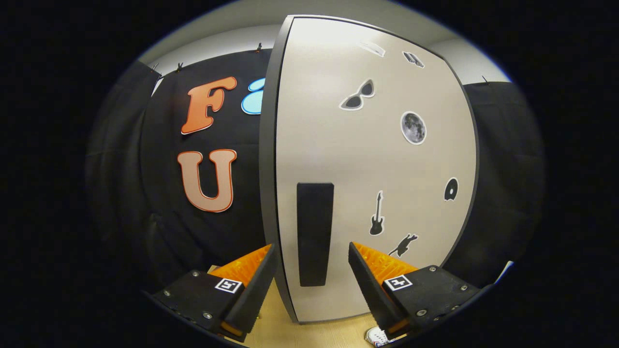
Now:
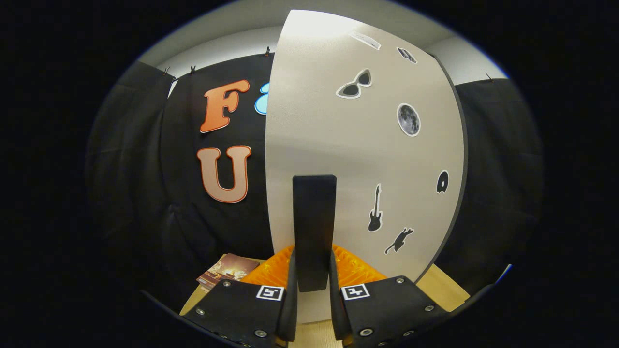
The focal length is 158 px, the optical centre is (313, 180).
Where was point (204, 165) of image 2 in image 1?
[185, 170]
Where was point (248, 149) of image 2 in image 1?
[233, 153]
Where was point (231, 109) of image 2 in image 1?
[215, 108]
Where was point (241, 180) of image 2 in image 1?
[225, 187]
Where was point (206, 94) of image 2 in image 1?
[190, 91]
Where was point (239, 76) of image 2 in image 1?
[226, 72]
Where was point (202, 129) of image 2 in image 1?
[183, 131]
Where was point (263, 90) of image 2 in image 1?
[251, 87]
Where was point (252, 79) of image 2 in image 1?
[240, 75]
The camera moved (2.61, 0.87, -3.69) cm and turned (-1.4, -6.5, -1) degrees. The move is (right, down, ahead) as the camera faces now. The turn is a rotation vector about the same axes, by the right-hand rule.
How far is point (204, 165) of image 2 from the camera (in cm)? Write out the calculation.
Same point in image 1: (185, 170)
Lens distortion: too large to triangulate
Depth: about 59.1 cm
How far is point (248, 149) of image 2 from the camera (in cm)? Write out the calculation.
Same point in image 1: (233, 153)
Lens distortion: too large to triangulate
Depth: about 58.1 cm
